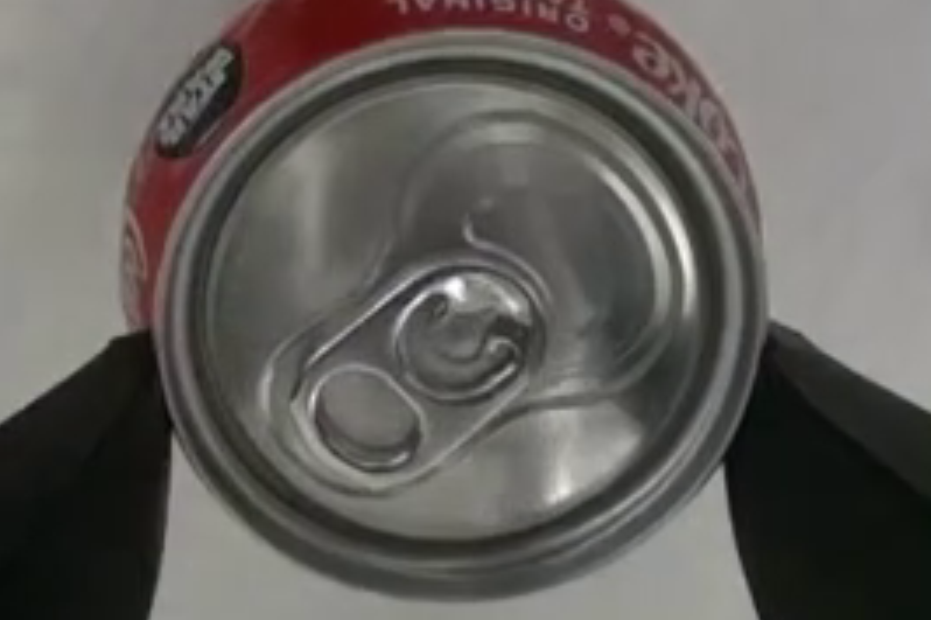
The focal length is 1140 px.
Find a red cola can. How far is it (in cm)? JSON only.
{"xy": [453, 257], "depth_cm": 9.3}
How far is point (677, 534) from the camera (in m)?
0.258
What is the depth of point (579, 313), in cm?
9.5
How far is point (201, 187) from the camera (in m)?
0.093
